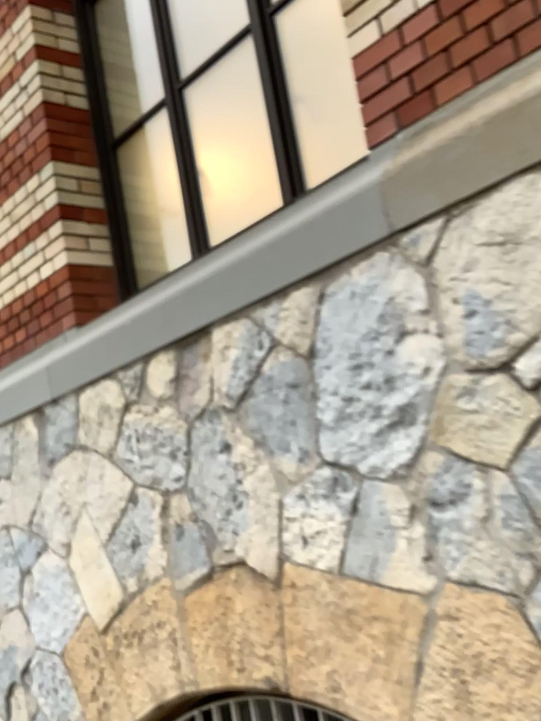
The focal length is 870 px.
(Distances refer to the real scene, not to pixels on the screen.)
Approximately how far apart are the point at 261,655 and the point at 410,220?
1.42 metres

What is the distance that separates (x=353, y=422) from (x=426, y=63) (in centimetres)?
99

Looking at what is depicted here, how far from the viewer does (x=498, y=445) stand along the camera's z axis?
2086 mm

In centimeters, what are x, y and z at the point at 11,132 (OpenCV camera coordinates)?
(-127, -112, 425)

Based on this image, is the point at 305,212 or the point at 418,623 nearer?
the point at 418,623

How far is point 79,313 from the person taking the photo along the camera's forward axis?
3.85 metres

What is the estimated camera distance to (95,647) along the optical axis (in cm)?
341

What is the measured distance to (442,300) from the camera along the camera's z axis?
2209mm

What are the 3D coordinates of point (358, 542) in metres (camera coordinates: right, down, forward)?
(0.24, 0.51, 2.39)

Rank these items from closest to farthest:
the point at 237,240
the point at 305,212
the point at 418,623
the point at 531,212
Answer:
the point at 531,212, the point at 418,623, the point at 305,212, the point at 237,240

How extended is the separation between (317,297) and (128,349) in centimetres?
101

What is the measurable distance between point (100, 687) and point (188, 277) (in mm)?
1669

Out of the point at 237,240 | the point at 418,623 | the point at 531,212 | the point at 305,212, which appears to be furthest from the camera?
the point at 237,240

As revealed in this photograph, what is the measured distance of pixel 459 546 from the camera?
216 cm

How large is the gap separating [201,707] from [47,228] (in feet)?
7.41

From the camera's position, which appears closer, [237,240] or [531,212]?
[531,212]

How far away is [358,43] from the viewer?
8.35 ft

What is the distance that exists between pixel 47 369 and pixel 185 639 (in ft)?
4.46

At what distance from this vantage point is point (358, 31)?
100 inches

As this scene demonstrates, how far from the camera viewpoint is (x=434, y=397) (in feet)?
7.30

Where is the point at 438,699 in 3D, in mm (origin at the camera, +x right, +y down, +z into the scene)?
(430, 868, 2197)

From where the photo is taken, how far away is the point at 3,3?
434cm

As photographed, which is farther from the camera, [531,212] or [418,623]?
[418,623]
